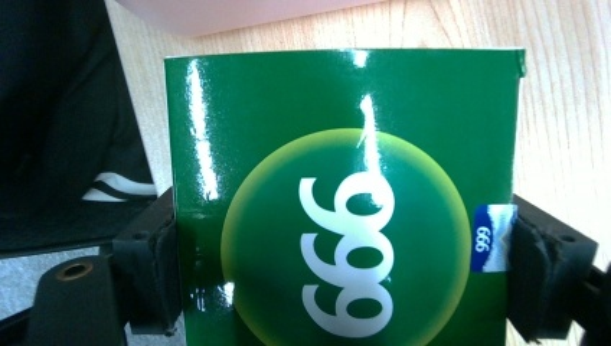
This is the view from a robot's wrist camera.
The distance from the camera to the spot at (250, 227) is 7 cm.
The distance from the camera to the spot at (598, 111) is 15 cm.
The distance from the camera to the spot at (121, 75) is 22 cm.
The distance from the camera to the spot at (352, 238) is 7 cm.
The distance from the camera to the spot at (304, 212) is 7 cm.
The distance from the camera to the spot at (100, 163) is 25 cm.
